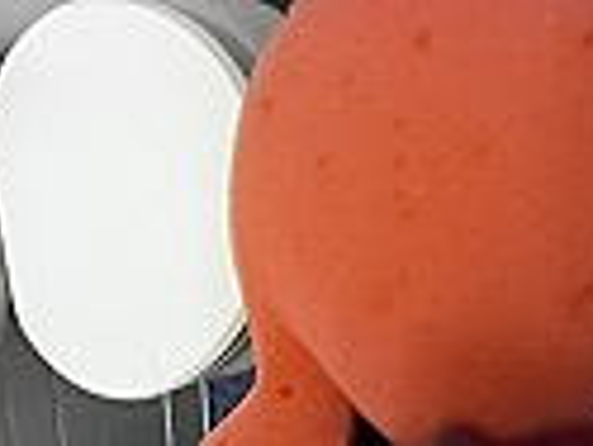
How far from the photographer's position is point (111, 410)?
37.80 inches

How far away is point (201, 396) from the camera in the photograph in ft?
3.599

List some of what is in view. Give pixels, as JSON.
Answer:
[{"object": "sponge", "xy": [486, 201]}]

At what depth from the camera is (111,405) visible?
0.956 metres

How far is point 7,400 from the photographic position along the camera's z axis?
2.675 ft

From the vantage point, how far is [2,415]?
31.90 inches

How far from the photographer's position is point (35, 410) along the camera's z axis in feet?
2.791

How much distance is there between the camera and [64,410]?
88.7 cm
